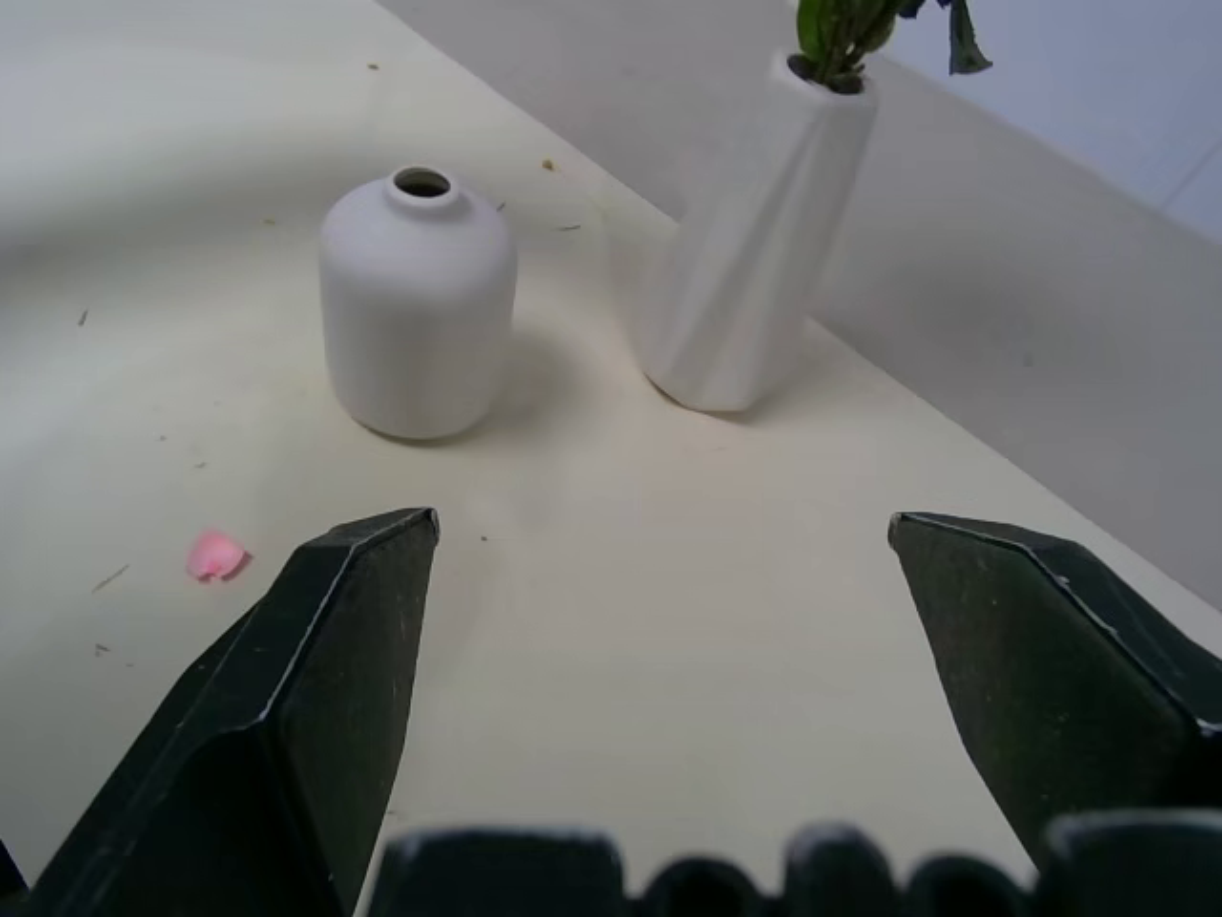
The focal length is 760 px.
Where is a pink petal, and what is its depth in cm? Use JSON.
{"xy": [216, 556], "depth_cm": 25.6}
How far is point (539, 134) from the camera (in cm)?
48.9
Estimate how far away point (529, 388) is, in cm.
34.2
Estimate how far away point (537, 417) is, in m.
0.33
